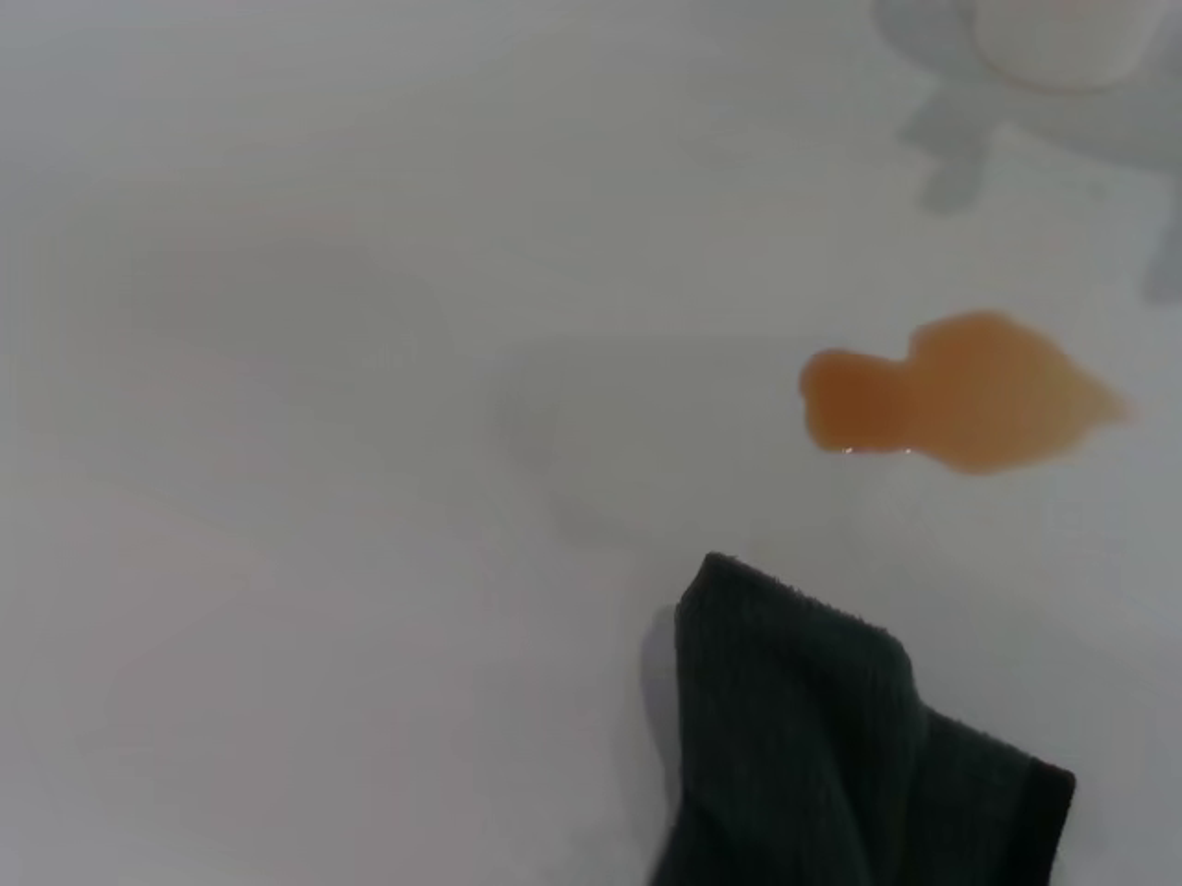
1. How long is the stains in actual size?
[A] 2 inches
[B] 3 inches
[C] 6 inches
B
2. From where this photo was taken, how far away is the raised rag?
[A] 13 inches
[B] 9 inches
B
